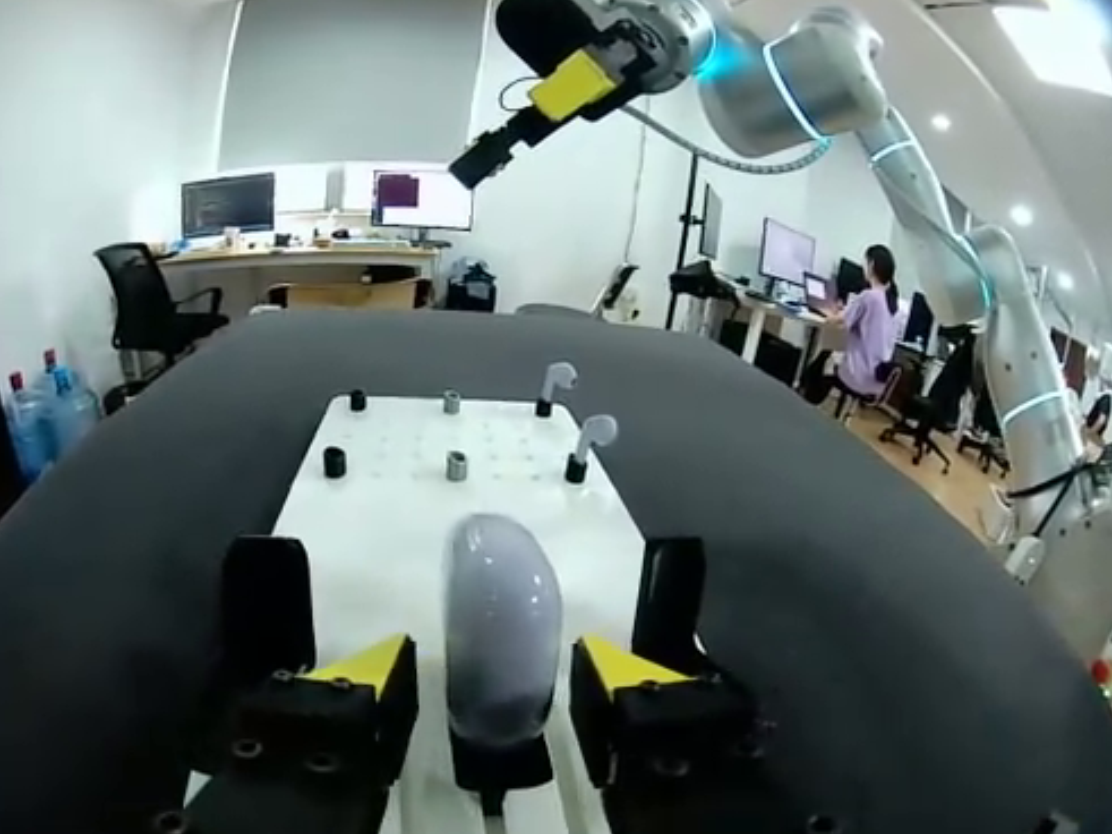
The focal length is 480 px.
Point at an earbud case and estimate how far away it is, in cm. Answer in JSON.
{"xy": [499, 599], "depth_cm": 8.9}
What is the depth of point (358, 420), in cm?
28.3
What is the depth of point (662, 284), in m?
2.808
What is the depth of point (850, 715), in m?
0.121
